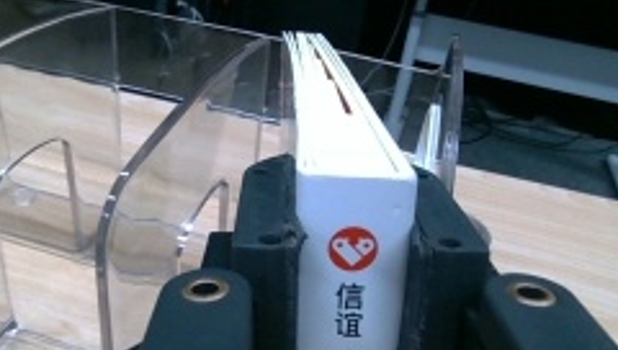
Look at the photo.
- Measure the straight-line distance from the surface at 384,106 to the surface at 570,207.
(1) 386mm
(2) 224mm
- (2)
- The surface at 500,45: more than 3000mm from the lens or not?
(1) No
(2) Yes
- (1)
- Work out how far the surface at 570,207 is from the camera's viewpoint.
(1) 765mm
(2) 399mm
(3) 1470mm
(4) 208mm
- (2)
- whats closer to the camera the surface at 34,235 or the surface at 382,171
(1) the surface at 382,171
(2) the surface at 34,235
- (1)
- What's the camera's distance to the surface at 384,106?
(1) 241mm
(2) 523mm
- (1)
- Work out how far the surface at 145,220 is from the camera's viewpoint.
(1) 36mm
(2) 77mm
(3) 356mm
(4) 165mm
- (4)
- Depth of the surface at 397,263 from the viewer?
(1) 22mm
(2) 42mm
(3) 82mm
- (3)
